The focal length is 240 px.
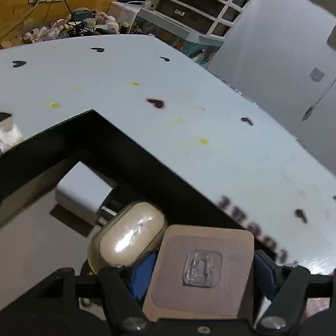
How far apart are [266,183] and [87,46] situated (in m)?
0.444

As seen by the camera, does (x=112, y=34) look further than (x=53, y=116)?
Yes

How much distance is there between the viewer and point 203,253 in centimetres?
12.2

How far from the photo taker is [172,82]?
44.5 cm

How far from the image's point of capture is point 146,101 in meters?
0.361

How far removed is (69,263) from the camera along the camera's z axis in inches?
6.42

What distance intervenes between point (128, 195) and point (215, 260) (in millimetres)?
112

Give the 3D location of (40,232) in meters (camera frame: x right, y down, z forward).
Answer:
(-0.107, 0.049, 0.170)

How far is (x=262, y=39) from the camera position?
928 millimetres

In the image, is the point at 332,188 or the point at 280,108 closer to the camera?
the point at 332,188

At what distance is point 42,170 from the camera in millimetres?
179

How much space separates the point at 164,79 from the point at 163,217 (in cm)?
33.6

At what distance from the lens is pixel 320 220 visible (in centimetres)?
32.2

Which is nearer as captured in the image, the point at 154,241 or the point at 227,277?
the point at 227,277

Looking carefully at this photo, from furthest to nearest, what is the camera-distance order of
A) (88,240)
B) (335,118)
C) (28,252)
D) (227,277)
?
(335,118), (88,240), (28,252), (227,277)

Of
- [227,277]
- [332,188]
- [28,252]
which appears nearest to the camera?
[227,277]

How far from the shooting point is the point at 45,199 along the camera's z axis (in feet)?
0.628

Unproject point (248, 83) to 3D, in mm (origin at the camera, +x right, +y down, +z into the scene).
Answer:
(371, -417, 1050)

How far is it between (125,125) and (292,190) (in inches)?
10.77

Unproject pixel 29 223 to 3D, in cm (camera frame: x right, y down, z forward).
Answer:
(-11.9, 4.2, 17.2)

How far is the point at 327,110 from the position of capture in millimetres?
857

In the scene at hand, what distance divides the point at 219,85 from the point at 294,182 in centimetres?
28.8

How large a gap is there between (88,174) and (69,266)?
0.077m
